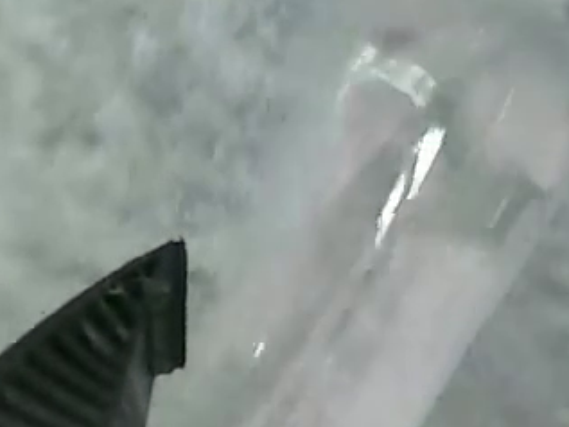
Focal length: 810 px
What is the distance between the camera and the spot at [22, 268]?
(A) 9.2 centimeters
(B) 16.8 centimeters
B
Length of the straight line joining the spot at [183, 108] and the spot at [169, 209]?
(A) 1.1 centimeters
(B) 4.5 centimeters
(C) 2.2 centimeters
C
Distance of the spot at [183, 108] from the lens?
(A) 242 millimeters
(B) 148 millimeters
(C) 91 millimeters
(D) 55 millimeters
B
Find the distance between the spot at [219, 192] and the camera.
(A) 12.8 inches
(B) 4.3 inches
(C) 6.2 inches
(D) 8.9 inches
C
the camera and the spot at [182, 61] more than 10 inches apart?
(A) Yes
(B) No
B
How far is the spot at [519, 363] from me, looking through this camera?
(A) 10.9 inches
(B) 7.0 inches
B
